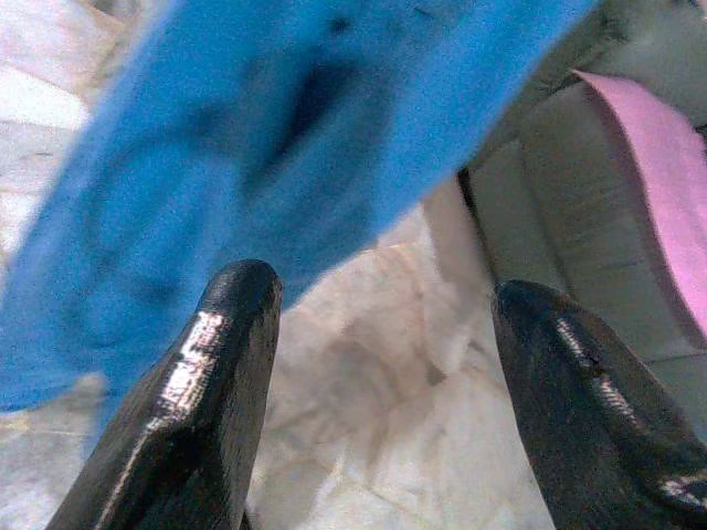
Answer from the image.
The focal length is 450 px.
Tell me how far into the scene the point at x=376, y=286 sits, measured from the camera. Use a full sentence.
Seen from the camera, the point at x=376, y=286 lies at a depth of 947 mm.
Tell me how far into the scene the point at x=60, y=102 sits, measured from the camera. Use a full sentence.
Seen from the camera, the point at x=60, y=102 lies at a depth of 732 mm.
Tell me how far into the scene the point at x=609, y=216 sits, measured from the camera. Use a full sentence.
Seen from the camera, the point at x=609, y=216 lies at a depth of 842 mm.
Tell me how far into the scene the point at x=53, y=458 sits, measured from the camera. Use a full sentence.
Seen from the camera, the point at x=53, y=458 lies at a depth of 554 mm.
